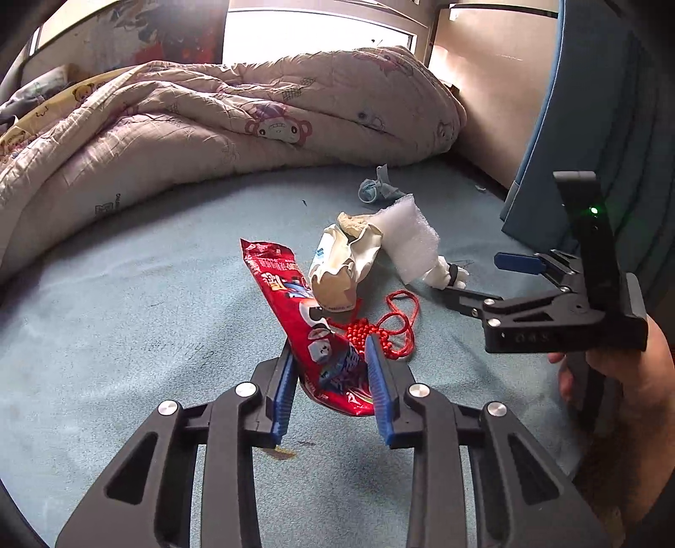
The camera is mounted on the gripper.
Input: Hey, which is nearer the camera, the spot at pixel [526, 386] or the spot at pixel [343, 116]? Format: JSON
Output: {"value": "spot at pixel [526, 386]"}
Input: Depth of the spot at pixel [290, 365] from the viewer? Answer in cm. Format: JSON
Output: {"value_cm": 9.2}
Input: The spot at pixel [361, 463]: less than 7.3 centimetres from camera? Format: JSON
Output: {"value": false}
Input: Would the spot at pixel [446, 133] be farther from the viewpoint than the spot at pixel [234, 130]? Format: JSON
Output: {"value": true}
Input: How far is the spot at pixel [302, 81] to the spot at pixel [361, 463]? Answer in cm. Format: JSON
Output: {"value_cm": 50.6}
